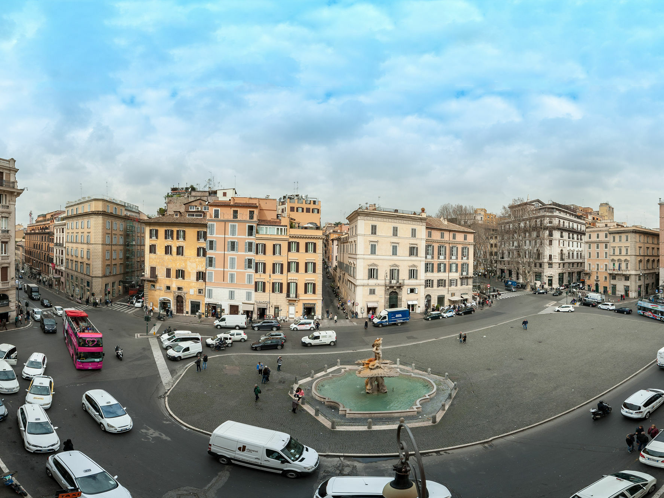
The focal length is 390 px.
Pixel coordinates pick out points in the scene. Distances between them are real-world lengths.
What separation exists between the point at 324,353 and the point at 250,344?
29.1 ft

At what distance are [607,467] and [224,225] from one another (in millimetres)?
49624

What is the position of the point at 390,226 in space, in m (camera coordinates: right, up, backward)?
(9.08, 3.51, -60.84)

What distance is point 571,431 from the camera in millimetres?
22712

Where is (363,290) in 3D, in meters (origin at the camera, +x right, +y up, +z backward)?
(4.69, -6.26, -59.56)

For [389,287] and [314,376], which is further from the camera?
[389,287]

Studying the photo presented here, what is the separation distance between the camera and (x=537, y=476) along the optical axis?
17994mm

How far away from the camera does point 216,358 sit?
1479 inches

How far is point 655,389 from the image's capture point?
1060 inches

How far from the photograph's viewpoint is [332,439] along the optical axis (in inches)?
855

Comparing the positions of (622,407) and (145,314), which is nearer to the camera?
(622,407)

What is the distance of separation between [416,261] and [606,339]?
27.0 meters

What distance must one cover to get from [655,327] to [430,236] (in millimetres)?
31838

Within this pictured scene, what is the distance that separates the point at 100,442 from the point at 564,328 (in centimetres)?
5198

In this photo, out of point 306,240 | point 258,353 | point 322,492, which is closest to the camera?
point 322,492

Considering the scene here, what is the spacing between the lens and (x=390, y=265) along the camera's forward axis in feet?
201

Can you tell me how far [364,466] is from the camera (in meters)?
19.0

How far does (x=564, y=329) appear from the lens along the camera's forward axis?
50.3 metres

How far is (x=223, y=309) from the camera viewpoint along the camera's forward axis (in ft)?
188

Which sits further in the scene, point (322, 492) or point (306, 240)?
point (306, 240)

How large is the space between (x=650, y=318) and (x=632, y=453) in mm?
47554

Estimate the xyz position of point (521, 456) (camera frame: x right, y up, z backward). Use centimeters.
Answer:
(956, -1048, -1981)

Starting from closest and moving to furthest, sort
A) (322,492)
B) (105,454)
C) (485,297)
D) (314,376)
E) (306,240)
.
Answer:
(322,492), (105,454), (314,376), (306,240), (485,297)
